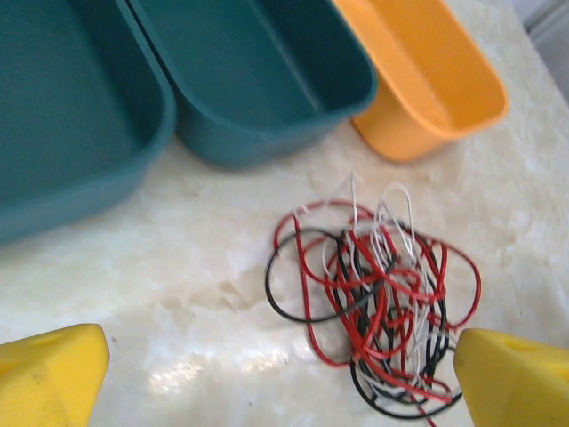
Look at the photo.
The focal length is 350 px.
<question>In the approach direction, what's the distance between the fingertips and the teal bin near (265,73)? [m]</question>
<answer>0.271</answer>
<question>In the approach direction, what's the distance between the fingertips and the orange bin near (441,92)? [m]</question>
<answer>0.350</answer>
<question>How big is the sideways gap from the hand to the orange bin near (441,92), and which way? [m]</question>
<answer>right: 0.182</answer>
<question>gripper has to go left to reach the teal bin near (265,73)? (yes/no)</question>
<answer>yes</answer>
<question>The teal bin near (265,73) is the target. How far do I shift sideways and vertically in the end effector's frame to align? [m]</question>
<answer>left: 0.015, then up: 0.050</answer>
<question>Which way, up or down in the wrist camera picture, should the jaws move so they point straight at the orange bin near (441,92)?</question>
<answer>up</answer>
